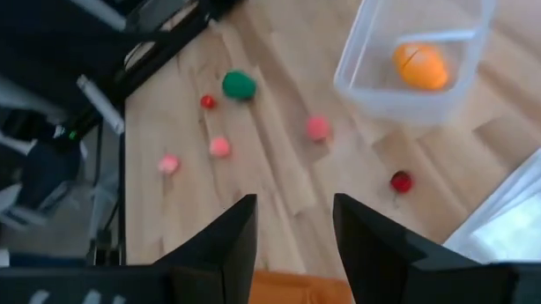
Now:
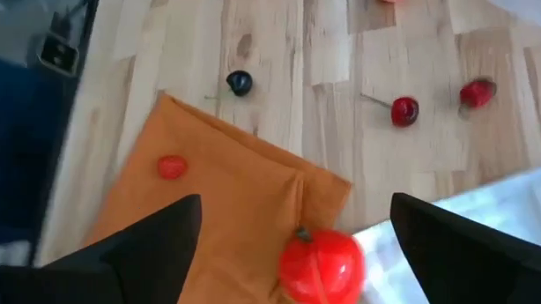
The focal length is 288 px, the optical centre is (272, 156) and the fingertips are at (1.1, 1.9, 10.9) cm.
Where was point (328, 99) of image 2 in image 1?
[307, 220]
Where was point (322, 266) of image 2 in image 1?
out of view
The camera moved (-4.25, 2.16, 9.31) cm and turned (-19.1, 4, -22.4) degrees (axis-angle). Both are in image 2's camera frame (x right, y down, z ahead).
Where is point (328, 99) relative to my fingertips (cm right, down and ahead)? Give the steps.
In image 1: (307, 220)
Lens distortion: small
With the camera's turn undone = (307, 220) rotated by (19.1, -4, 22.4) degrees = (279, 130)
Disparity in x = 279 - 328 = -49 px
Pixels from centre = 279 - 272 = 7 px
Depth = (focal length * move right - pixels from centre * move ahead) / disparity = (288 * (-4.25) - 7 * 9.31) / (-49) = (-1224 - 65.17) / (-49) = -1289.17 / (-49) = 26.3 cm
Right of the camera = (x - centre x) * depth / focal length = (328 - 272) * 26.3 / 288 = 5.1 cm
Down from the camera = (y - centre y) * depth / focal length = (99 - 156) * 26.3 / 288 = -5.2 cm
Offset = (right, down, depth) - fingertips = (5.1, -5.2, 26.3) - (1.1, 1.9, 10.9) = (4.0, -7.1, 15.4) cm
Between the fingers? no
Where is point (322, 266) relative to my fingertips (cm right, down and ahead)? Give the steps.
In image 1: out of view, so can't triangulate
Depth by eye ≈ 18.2 cm
Right of the camera = (x - centre x) * depth / focal length = (322 - 272) * 18.2 / 288 = 3.2 cm
Down from the camera = (y - centre y) * depth / focal length = (266 - 156) * 18.2 / 288 = 7.0 cm
Offset = (right, down, depth) - fingertips = (3.2, 7.0, 18.2) - (1.1, 1.9, 10.9) = (2.1, 5.1, 7.3) cm
Between the fingers? no
